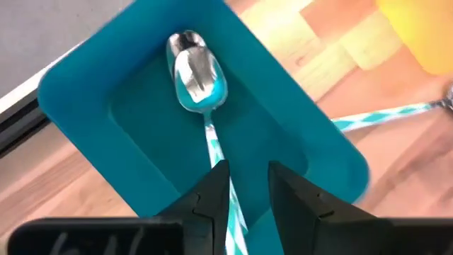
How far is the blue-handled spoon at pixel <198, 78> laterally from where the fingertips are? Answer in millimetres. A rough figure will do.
34 millimetres left
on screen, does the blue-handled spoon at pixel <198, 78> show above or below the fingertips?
above
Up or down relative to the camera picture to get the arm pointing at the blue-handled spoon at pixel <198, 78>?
up
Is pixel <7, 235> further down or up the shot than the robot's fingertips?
down
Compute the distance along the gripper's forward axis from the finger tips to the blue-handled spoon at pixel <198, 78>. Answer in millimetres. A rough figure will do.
83 millimetres
